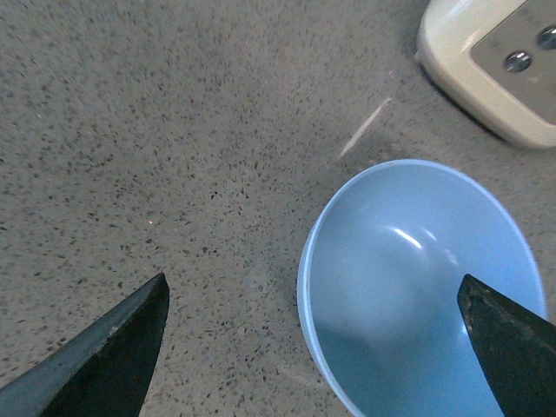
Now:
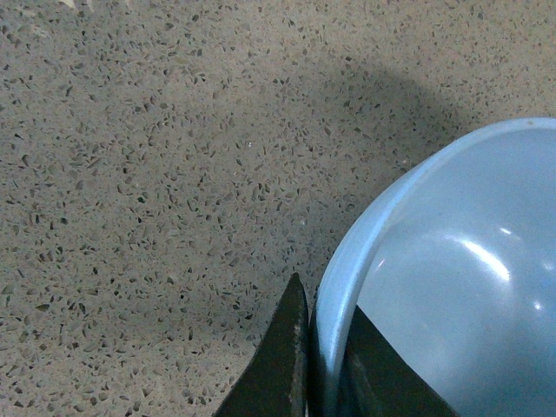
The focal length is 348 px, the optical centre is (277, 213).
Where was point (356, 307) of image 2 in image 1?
on the gripper
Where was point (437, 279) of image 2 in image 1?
out of view
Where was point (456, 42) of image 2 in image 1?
out of view
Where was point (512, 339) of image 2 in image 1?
out of view
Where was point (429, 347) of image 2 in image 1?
out of view
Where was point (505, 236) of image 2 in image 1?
out of view
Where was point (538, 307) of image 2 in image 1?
out of view
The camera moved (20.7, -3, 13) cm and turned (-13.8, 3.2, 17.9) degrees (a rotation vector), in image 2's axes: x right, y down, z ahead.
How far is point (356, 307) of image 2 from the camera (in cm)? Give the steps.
In image 1: it moves with the camera, so can't triangulate
Estimated depth ≈ 7.9 cm
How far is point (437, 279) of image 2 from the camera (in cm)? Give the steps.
In image 1: out of view, so can't triangulate
Estimated depth ≈ 13.6 cm
